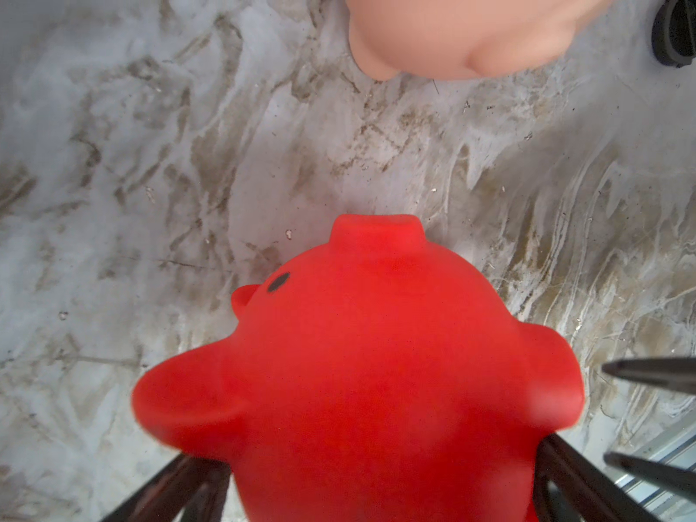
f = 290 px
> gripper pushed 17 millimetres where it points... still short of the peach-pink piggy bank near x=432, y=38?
Yes
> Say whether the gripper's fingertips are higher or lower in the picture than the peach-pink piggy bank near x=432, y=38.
Lower
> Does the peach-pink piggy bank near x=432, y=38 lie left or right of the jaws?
right
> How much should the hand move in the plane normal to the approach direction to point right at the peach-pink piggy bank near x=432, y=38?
Right 15 millimetres, then up 105 millimetres
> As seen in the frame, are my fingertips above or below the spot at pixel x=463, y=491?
Above
